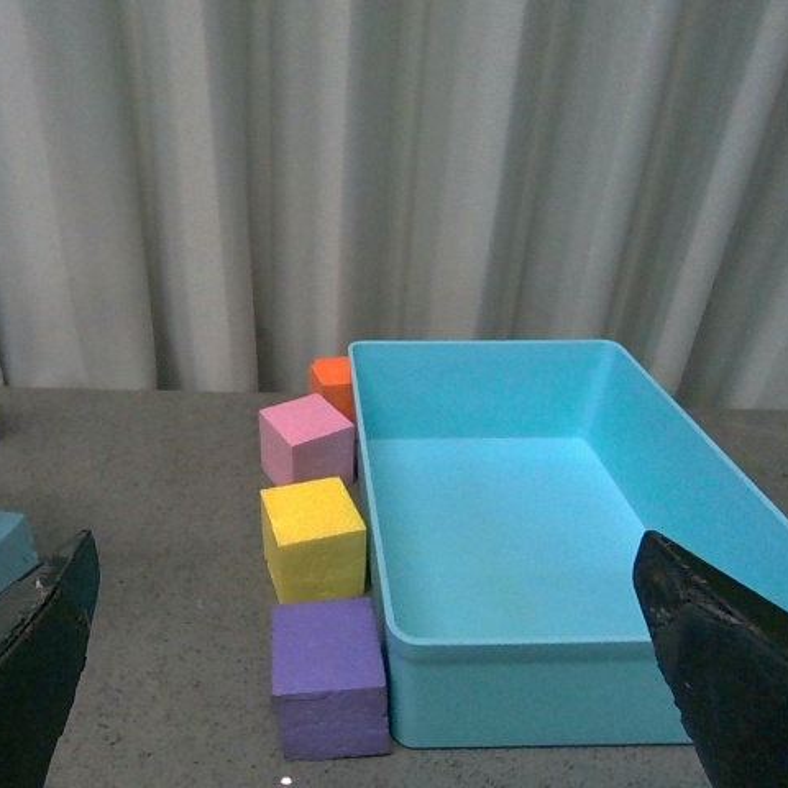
Distance from the fingertips to the yellow block: 33 cm.
